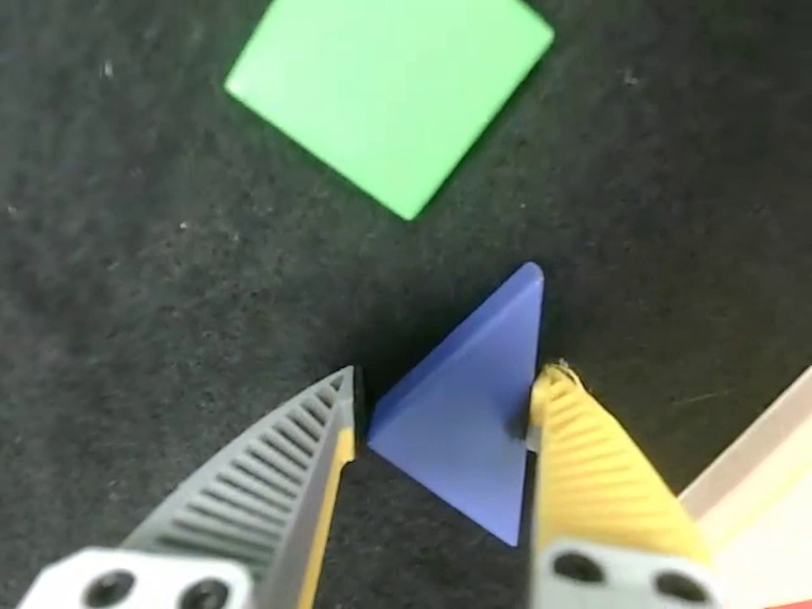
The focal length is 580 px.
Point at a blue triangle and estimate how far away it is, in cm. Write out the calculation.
Pixel: (463, 420)
Opposite edges: (382, 396), (527, 404)
Span in pixels = √((527 - 382)² + (404 - 396)²) = 145 px
Real span ≈ 2.8 cm
Distance = focal length × real span / span in pixels = 580 × 2.8 / 145 = 11.2 cm
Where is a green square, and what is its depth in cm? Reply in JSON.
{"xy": [387, 89], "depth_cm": 8.3}
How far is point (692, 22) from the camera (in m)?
0.089
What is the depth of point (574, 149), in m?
0.097
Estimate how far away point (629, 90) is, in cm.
9.3
